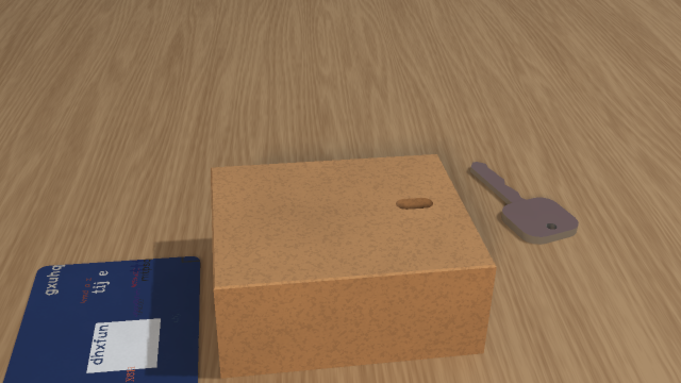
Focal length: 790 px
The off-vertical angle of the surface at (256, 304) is 0 degrees.
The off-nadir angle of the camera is 58 degrees.
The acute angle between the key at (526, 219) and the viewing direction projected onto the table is 24 degrees.
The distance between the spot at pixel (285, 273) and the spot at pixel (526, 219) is 115 millimetres.
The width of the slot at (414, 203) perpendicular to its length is 6 millimetres.
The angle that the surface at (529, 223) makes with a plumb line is 90 degrees.
